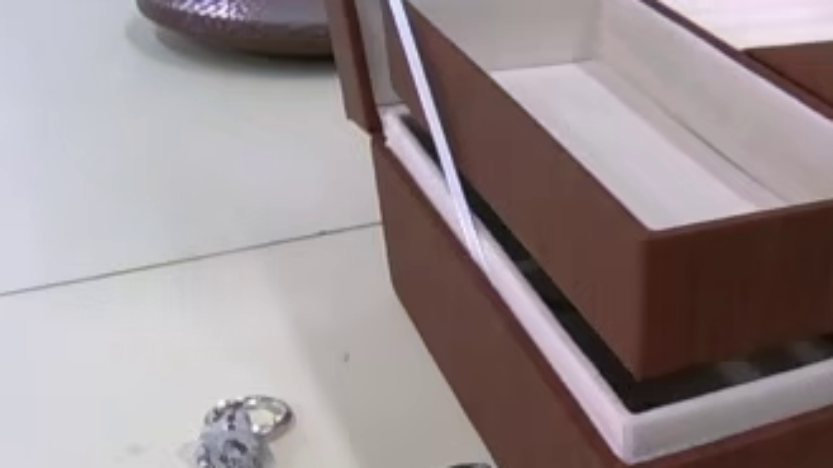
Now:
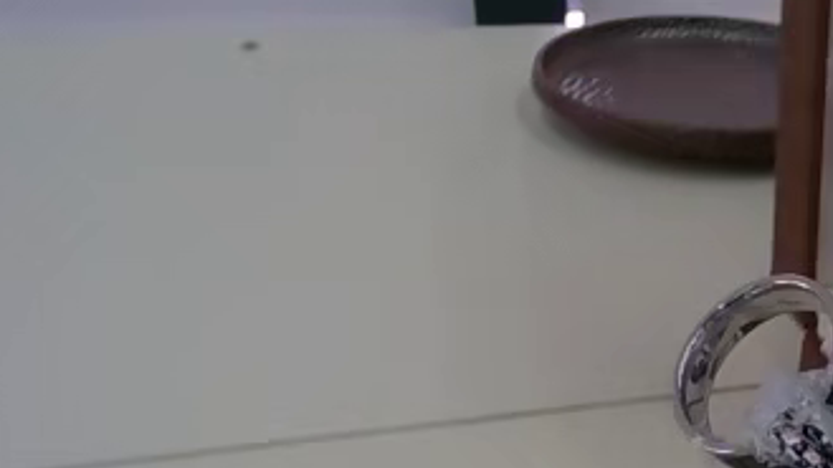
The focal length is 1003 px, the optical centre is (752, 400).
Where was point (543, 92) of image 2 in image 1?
[151, 11]
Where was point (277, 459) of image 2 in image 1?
out of view
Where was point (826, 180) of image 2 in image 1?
out of view
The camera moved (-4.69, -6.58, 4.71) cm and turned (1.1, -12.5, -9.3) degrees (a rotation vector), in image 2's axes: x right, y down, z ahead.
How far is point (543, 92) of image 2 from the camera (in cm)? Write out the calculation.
Same point in image 1: (151, 11)
Lens distortion: too large to triangulate
Estimated depth ≈ 46.7 cm
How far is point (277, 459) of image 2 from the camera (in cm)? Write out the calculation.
Same point in image 1: out of view, so can't triangulate
Estimated depth ≈ 27.8 cm
